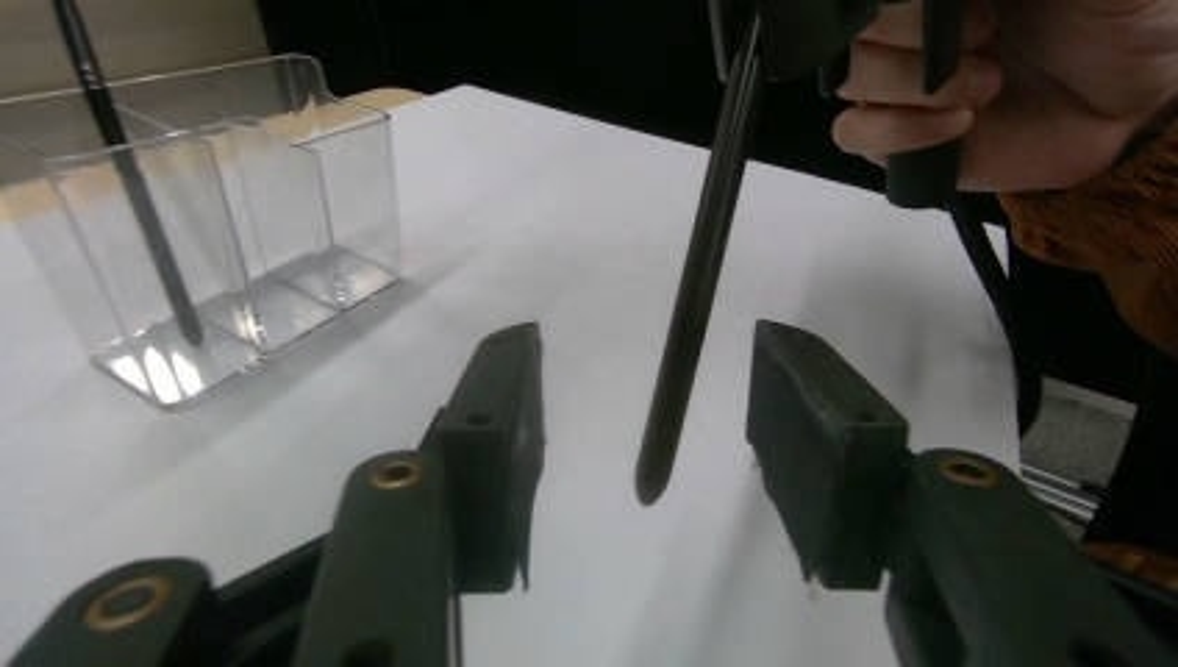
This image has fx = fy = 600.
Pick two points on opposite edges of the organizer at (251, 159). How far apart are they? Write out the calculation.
Real size ≈ 12.2 cm
Edge pixels: (181, 74), (231, 376)
Size in the image = √((231 − 181)² + (376 − 74)²) = 306 px
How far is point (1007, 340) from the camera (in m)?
0.324
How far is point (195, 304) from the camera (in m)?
0.219
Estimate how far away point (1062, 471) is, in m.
1.155
